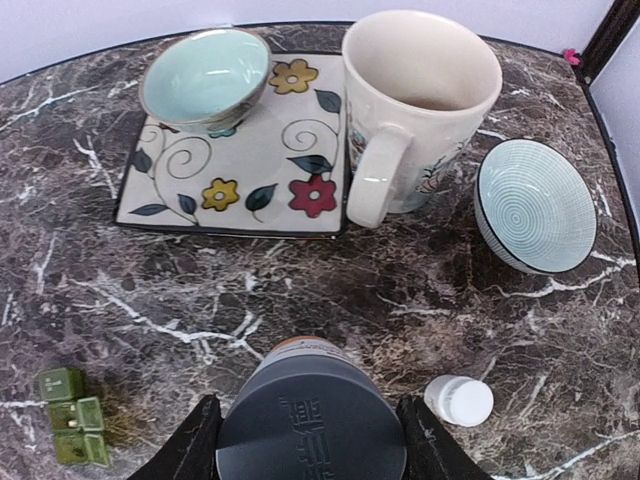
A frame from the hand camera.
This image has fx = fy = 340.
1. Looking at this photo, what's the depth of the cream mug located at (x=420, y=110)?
14.9 cm
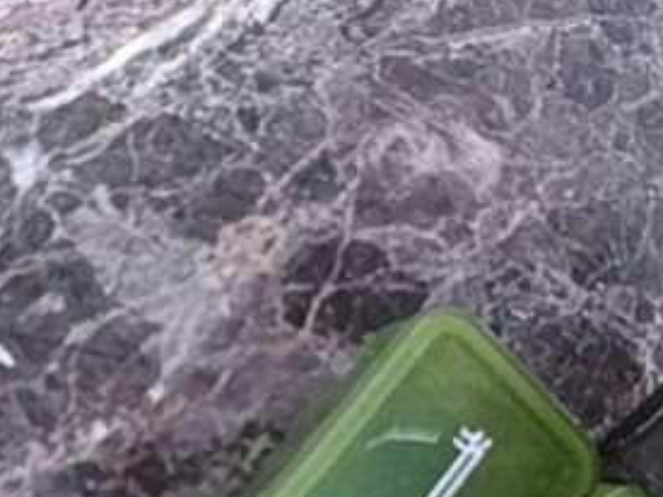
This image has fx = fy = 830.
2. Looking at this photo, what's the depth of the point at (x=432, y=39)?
12.5 cm
